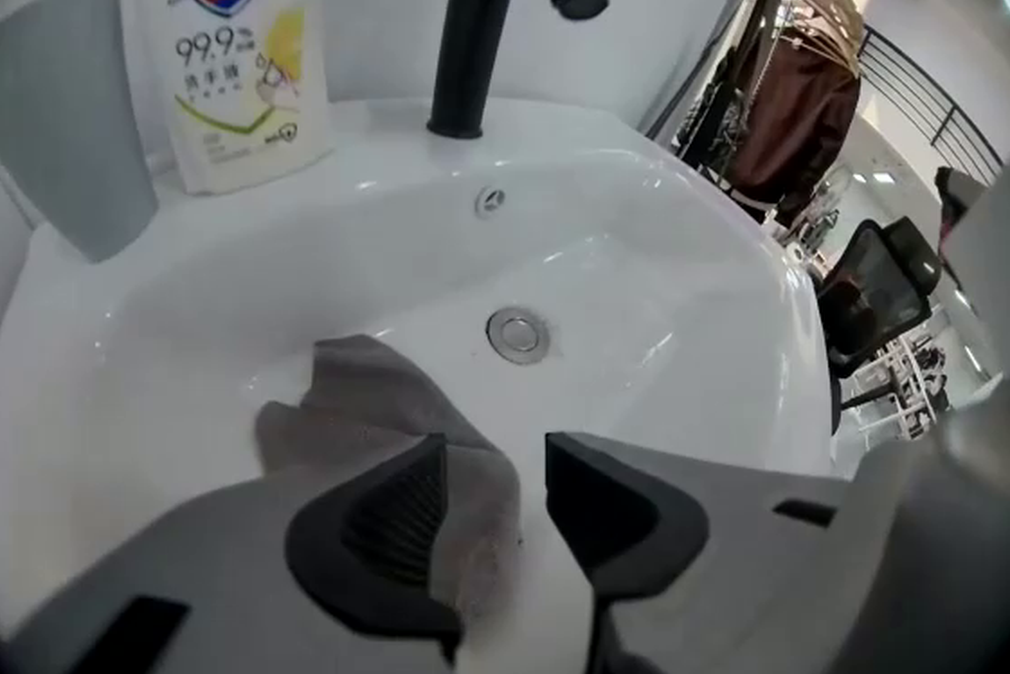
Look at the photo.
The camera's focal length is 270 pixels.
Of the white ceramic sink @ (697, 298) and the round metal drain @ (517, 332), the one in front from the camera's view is the round metal drain.
